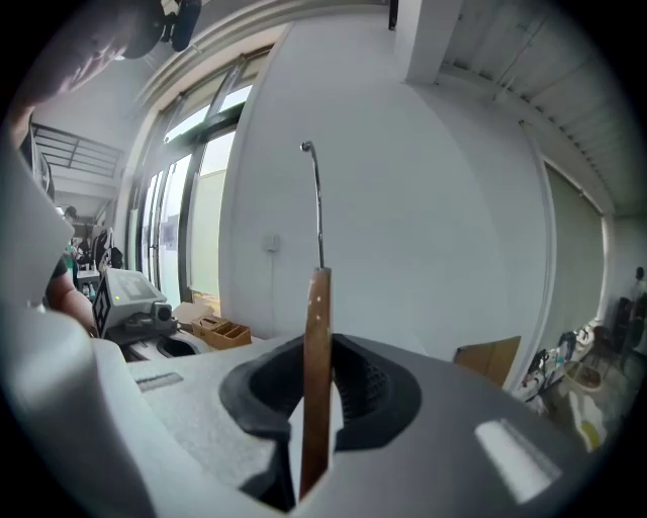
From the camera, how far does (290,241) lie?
769 mm

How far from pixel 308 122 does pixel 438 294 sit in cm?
119.0

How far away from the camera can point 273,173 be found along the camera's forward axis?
0.782m

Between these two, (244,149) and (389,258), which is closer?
(389,258)

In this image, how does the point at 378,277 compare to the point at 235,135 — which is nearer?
the point at 378,277

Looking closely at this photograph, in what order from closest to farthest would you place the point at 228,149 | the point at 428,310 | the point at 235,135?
the point at 428,310, the point at 235,135, the point at 228,149

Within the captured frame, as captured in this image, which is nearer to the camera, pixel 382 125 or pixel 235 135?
pixel 382 125

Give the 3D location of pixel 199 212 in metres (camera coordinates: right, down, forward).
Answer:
(-1.315, -0.473, 1.318)

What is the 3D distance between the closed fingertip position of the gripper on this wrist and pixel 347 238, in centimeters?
63.3

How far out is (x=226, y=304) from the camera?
84.2cm

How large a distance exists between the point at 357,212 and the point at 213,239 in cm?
132.6

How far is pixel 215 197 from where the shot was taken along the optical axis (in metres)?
1.266

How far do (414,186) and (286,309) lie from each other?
2.980ft

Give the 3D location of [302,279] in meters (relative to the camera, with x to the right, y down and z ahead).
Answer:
(-0.108, 0.111, 0.761)

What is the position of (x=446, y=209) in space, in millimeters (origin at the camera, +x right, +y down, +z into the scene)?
(605, -237, 620)

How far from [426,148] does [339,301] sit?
93.8 centimetres

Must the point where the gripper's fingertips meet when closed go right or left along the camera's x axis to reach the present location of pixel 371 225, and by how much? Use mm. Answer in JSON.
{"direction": "right", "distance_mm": 229}

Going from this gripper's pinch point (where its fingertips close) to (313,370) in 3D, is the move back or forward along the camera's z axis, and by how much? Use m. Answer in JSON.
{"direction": "back", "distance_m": 0.036}

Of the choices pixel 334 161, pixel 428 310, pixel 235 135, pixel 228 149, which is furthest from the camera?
pixel 228 149

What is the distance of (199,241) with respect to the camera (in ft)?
4.309

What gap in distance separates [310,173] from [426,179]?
59.3 cm

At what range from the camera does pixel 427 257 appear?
0.645 metres

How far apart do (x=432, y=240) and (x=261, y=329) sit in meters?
1.036

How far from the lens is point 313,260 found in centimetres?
74.8

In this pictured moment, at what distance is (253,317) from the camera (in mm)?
824

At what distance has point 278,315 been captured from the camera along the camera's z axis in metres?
0.792

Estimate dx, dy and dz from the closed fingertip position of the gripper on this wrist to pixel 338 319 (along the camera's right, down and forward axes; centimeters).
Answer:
(7.7, 25.3, 62.0)
